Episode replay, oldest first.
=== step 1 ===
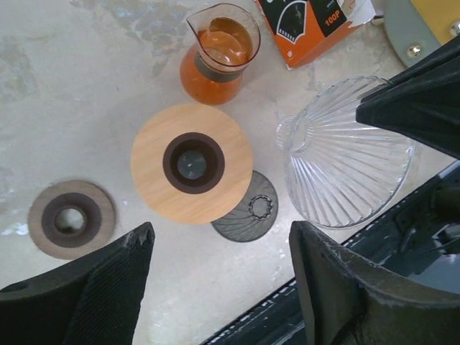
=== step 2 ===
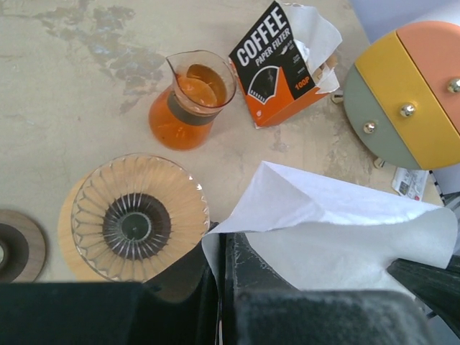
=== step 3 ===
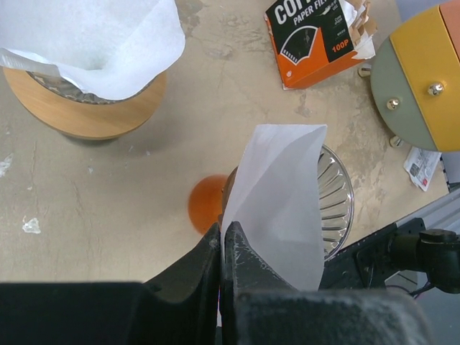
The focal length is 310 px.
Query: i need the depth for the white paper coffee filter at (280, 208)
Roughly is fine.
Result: 14 centimetres
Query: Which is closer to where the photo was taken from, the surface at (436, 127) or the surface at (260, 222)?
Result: the surface at (260, 222)
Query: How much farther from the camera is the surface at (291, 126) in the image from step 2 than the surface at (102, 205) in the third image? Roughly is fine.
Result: 17 centimetres
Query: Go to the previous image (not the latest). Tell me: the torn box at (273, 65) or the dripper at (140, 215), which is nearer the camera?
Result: the dripper
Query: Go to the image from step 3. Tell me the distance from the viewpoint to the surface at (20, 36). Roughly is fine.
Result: 18 centimetres
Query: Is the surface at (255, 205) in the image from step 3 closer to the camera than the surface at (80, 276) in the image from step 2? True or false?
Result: true
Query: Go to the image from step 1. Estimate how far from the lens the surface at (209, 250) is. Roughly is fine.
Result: 45 centimetres
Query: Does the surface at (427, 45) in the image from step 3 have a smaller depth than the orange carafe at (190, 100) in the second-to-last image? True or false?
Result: false
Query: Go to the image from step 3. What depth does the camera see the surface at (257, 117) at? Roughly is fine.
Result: 48 centimetres
